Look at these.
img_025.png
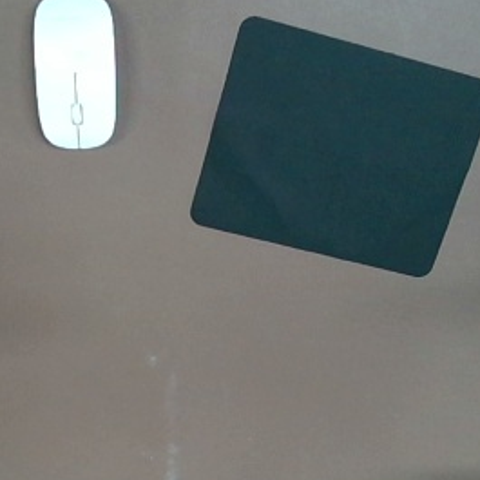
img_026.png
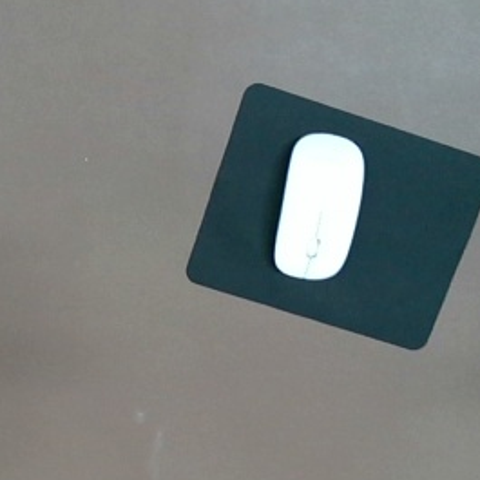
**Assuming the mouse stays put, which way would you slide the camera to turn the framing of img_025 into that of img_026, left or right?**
left

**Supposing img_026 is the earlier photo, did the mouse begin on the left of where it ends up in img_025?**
no

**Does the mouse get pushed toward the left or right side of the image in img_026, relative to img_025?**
right

